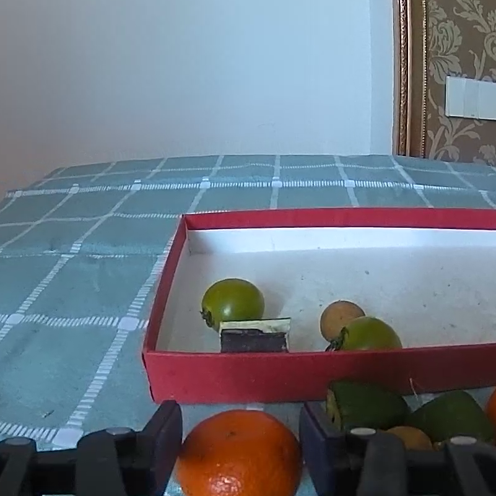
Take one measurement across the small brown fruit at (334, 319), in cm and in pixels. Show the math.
Real span ≈ 2.5 cm
Opposite edges: (320, 331), (354, 303)
Span in pixels = √((354 − 320)² + (331 − 303)²) = 44 px
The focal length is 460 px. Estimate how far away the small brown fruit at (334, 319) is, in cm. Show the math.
Depth = focal length × real span ÷ span in pixels = 460 × 2.5 ÷ 44 = 26.1 cm
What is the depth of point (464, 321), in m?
0.280
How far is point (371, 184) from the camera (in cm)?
55.0
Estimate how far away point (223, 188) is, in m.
0.559
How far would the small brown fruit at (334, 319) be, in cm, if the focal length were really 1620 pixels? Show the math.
Depth = focal length × real span ÷ span in pixels = 1620 × 2.5 ÷ 44 = 92.0 cm
